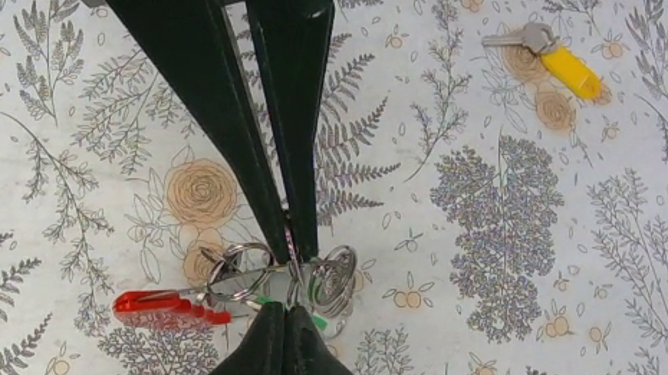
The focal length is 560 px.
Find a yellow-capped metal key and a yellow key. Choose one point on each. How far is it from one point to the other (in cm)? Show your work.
Yellow-capped metal key: at (536, 35), depth ≈ 37.1 cm
Yellow key: at (562, 63), depth ≈ 36.9 cm
Difference across the image ≈ 2.6 cm
Depth difference = 37.1 − 36.9 = 0.2 cm
Straight-line distance = √(difference across the image² + depth difference²) = √(2.6² + 0.2²) = 2.6 cm
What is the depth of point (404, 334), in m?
0.316
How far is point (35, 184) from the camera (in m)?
0.294
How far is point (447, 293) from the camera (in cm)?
32.6
